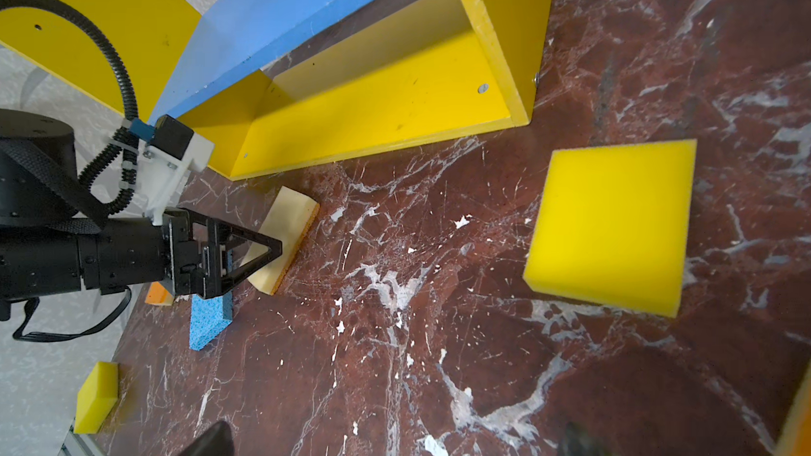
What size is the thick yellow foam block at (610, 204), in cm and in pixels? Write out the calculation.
True size ≈ 8.8 cm
Opposite edges: (599, 303), (618, 146)
Size in pixels = √((618 − 599)² + (303 − 146)²) = 158 px
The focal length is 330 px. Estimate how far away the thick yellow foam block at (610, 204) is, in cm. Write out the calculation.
Distance from the camera = focal length × true size ÷ size in pixels = 330 × 8.8 ÷ 158 = 18.4 cm
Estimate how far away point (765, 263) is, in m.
0.157
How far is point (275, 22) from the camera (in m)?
0.268
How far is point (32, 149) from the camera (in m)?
0.205
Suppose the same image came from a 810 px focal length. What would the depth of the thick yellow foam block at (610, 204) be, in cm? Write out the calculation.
Distance from the camera = focal length × true size ÷ size in pixels = 810 × 8.8 ÷ 158 = 45.1 cm
